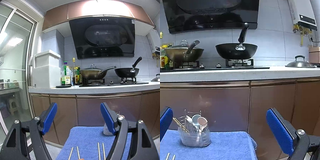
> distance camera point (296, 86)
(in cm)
60.0 cm
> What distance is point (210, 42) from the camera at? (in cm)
101.7 cm
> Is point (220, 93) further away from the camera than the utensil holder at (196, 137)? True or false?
true
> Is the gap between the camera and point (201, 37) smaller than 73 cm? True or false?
false
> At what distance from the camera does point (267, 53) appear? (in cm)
112.7 cm
